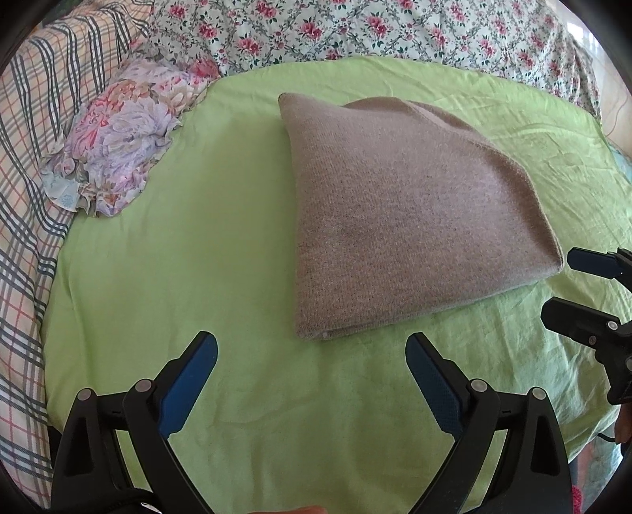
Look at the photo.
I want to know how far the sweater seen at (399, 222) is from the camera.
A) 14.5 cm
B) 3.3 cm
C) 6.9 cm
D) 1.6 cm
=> A
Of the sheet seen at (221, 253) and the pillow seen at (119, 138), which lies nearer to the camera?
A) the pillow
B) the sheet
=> B
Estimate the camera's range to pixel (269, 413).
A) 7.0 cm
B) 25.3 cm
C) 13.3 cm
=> C
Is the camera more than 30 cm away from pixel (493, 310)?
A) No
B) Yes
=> A
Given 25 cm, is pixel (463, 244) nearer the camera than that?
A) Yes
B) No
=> A
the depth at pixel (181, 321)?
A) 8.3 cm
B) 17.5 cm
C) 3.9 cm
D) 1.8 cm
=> B
